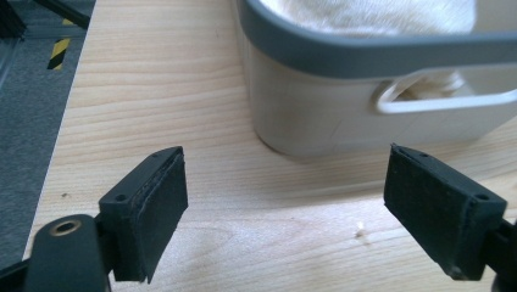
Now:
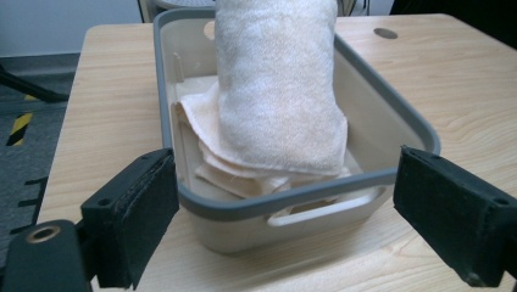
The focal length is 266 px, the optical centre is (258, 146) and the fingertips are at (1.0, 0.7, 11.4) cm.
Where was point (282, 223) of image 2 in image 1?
[391, 109]
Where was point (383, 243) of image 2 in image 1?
[497, 173]
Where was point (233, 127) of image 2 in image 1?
out of view
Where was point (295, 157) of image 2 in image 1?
[423, 16]
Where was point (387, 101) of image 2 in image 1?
out of view
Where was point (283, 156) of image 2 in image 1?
[405, 12]
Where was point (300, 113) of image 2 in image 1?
out of view
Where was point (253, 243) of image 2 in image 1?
[332, 146]
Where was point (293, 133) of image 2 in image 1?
out of view
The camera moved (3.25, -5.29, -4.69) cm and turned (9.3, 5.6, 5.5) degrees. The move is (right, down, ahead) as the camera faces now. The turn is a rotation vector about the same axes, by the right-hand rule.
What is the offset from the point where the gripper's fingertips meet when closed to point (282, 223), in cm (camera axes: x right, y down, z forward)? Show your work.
Match in image 1: (391, 109)
Lens distortion: small
Without the rotation = (391, 109) rotated by (-9.3, -5.6, -5.5) degrees = (357, 142)
Parallax in y = 142 − 223 = -81 px
Pixels from centre = 142 − 146 = -4 px
Depth = (focal length × move down − pixels from centre × move ahead) ÷ parallax = (266 × (-5.29) − (-4) × (-4.69)) ÷ (-81) = (-1407.14 − 18.76) ÷ (-81) = -1425.9 ÷ (-81) = 17.6 cm
Right of the camera = (x − centre x) × depth ÷ focal length = (282 − 258) × 17.6 ÷ 266 = 1.6 cm
Down from the camera = (y − centre y) × depth ÷ focal length = (223 − 146) × 17.6 ÷ 266 = 5.1 cm
From the fingertips = (right, down, depth) − fingertips = (1.6, 5.1, 17.6) − (1.0, 0.7, 11.4) = (0.6, 4.4, 6.2) cm
If I closed now, would that point be between the fingertips? no
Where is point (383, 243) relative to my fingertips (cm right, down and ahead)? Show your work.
Match in image 1: (497, 173)
Lens distortion: small
Without the rotation = (497, 173) rotated by (-9.3, -5.6, -5.5) degrees = (462, 193)
Parallax in x = 462 − 383 = 79 px
Pixels from centre = 462 − 258 = 204 px
Depth = (focal length × move right − pixels from centre × move ahead) ÷ parallax = (266 × 3.25 − 204 × (-4.69)) ÷ 79 = (864.5 − (-956.76)) ÷ 79 = 1821.26 ÷ 79 = 23.1 cm
Right of the camera ≈ 10.9 cm
Down from the camera ≈ 8.6 cm
From the fingertips = (right, down, depth) − fingertips = (10.9, 8.6, 23.1) − (1.0, 0.7, 11.4) = (9.9, 7.9, 11.7) cm
If I closed now, would that point be between the fingertips? no
